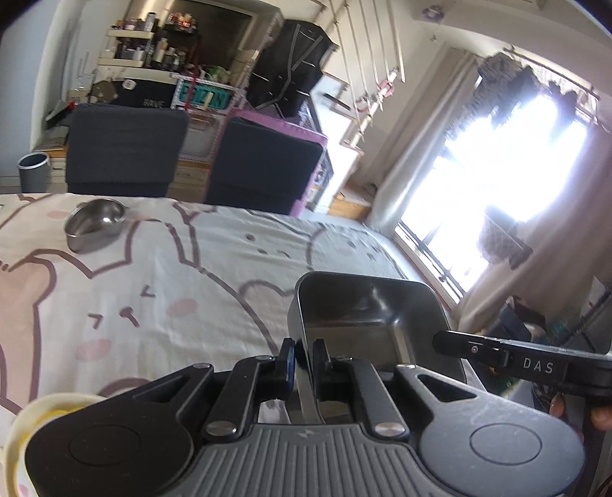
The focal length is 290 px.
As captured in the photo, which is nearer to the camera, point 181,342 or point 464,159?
point 181,342

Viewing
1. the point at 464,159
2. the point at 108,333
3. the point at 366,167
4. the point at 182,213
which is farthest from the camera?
the point at 366,167

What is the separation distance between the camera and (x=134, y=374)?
27.3 centimetres

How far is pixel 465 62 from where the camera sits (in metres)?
1.896

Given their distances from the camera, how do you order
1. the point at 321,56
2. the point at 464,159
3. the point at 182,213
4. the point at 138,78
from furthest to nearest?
1. the point at 464,159
2. the point at 321,56
3. the point at 138,78
4. the point at 182,213

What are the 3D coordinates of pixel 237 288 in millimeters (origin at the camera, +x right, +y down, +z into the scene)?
(-107, 14, 448)

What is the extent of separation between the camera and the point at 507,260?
69.17 inches

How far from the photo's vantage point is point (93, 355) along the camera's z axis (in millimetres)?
259

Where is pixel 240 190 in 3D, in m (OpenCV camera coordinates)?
(-0.250, -0.346, 1.055)

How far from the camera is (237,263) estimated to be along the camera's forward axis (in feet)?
1.610

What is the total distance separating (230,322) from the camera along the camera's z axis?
0.393m

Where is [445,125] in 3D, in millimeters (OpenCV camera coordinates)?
(1395, -1521, 2281)

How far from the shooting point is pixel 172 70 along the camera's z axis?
53.20 inches

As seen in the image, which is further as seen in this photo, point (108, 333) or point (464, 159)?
point (464, 159)

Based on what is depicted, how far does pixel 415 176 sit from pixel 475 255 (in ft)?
3.307

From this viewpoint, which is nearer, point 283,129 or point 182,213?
point 182,213

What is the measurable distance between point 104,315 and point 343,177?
2495 millimetres

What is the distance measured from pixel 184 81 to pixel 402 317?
193.8cm

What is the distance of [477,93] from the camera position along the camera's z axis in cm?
145.7

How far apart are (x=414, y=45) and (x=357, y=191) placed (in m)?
1.818

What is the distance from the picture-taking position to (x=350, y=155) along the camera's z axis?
7.672 ft

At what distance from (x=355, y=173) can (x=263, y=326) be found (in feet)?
9.826

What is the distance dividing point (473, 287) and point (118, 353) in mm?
2474
